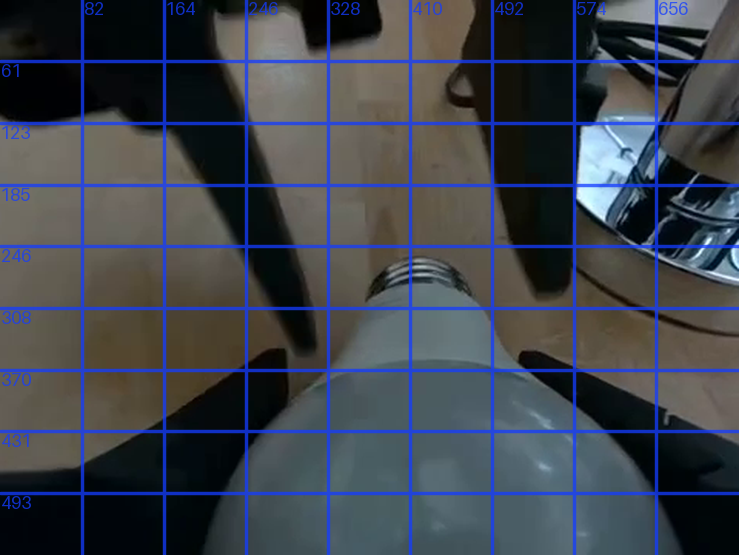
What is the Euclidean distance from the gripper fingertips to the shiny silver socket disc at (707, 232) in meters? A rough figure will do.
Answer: roughly 0.11 meters
